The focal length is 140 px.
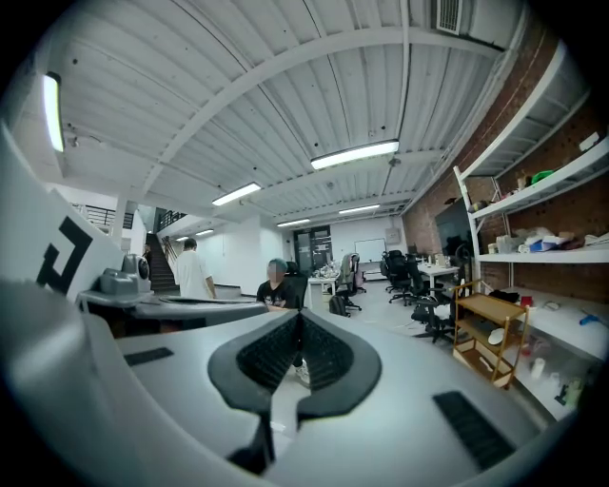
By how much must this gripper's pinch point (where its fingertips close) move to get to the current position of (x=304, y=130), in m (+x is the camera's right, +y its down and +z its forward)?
(0.037, -1.549, 1.577)

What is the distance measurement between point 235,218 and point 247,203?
146.6cm

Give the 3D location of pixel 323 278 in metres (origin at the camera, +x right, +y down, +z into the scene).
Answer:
(0.425, 0.810, 2.921)

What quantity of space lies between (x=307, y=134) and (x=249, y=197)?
2.104 meters

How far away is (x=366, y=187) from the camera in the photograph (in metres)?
3.480

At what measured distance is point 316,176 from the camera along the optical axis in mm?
2685

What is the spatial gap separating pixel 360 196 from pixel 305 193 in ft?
5.468

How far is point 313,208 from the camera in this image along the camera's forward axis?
467.6cm

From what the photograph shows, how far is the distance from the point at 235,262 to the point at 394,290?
5170 mm

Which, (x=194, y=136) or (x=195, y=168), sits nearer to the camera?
(x=194, y=136)

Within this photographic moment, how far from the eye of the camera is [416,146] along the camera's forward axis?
6.061 ft

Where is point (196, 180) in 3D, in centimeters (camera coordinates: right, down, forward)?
(-205.4, -115.1, 227.3)

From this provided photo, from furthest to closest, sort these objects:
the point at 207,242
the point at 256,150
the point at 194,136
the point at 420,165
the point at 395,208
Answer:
the point at 207,242
the point at 395,208
the point at 420,165
the point at 256,150
the point at 194,136

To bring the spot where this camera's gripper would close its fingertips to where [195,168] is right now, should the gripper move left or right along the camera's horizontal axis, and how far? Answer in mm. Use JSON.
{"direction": "left", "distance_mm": 1906}

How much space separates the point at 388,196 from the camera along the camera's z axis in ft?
12.667

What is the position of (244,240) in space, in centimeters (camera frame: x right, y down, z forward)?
(-200.3, 1.6, 467.0)

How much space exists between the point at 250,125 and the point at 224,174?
126.6 cm

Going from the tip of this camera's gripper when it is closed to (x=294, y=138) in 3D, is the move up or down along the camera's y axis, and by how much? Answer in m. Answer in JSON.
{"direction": "up", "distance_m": 1.510}

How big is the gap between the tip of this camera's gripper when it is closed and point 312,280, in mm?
2913

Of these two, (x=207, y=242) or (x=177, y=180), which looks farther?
(x=207, y=242)

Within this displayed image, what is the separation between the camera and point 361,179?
119.70 inches

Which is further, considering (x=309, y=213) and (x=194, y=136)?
(x=309, y=213)

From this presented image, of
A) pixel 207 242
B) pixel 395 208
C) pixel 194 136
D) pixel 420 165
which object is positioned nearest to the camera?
pixel 194 136

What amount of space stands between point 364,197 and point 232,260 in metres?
4.868

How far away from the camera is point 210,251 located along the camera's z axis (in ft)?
16.246

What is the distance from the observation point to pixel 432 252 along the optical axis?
2834 millimetres

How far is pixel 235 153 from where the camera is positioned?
1.928 m
